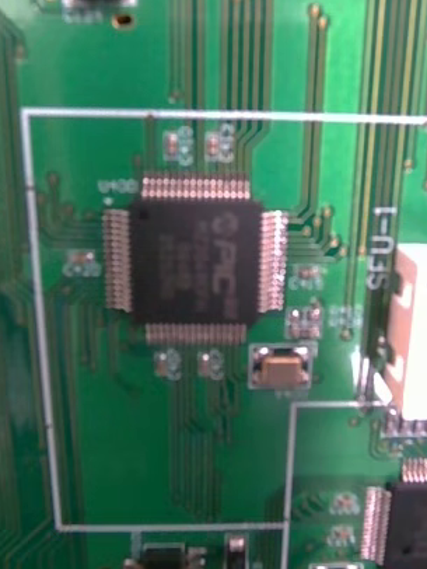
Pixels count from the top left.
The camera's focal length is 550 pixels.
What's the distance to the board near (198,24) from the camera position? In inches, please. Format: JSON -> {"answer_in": 1.5}
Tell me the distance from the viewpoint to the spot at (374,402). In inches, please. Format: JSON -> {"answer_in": 1.9}
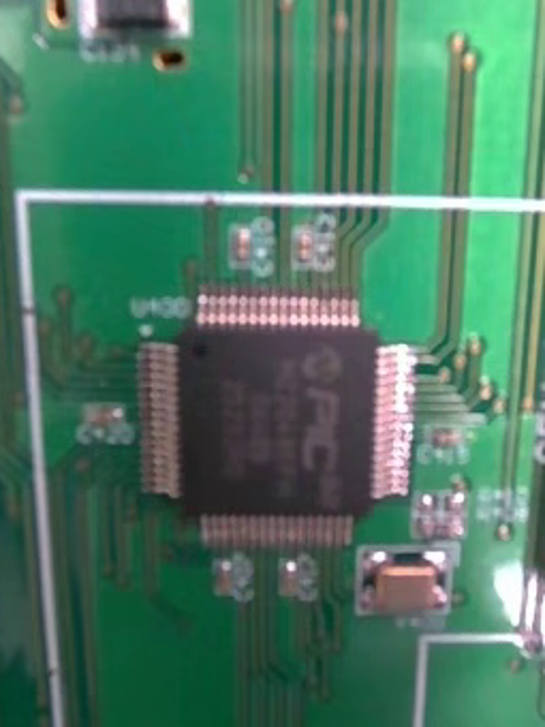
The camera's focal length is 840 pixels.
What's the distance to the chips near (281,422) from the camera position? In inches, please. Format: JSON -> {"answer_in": 1.7}
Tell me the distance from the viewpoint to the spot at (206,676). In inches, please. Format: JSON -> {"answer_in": 1.8}
